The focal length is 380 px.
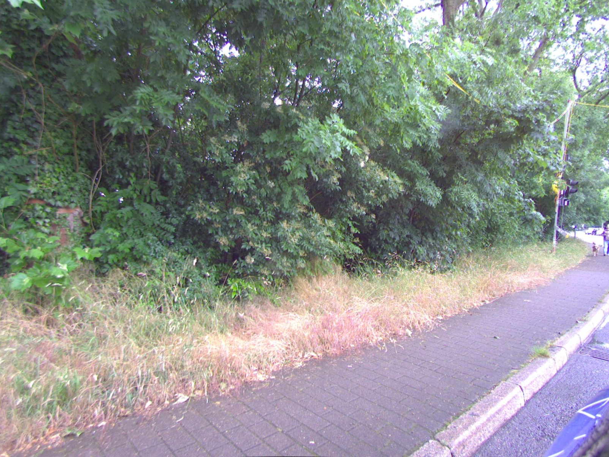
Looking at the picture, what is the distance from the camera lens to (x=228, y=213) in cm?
459

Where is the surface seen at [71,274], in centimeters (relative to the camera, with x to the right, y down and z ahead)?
(-240, 46, 379)

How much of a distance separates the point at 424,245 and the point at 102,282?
6971mm

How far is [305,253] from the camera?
206 inches

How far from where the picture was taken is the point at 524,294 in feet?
25.2

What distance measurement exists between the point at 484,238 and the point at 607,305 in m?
5.12

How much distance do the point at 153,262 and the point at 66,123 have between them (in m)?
1.69

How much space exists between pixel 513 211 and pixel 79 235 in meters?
11.1

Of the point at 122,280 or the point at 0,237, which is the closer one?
the point at 0,237

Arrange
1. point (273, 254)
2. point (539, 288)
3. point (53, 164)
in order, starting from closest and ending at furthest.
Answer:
point (53, 164)
point (273, 254)
point (539, 288)

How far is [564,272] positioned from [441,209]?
4826mm

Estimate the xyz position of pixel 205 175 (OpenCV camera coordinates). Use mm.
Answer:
(-1311, -677, 4949)

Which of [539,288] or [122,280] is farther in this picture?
[539,288]

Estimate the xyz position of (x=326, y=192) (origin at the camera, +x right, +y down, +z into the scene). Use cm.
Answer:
(36, -57, 631)

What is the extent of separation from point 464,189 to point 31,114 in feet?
21.1

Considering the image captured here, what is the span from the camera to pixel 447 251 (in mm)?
9453

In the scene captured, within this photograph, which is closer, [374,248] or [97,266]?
[97,266]

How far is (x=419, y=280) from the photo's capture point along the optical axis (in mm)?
5930

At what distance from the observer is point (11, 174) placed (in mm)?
3599

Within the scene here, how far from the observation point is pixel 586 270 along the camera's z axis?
1205cm

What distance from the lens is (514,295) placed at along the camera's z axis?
7.47 metres

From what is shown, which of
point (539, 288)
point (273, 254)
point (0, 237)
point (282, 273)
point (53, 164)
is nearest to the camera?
point (0, 237)

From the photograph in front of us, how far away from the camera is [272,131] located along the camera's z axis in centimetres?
445
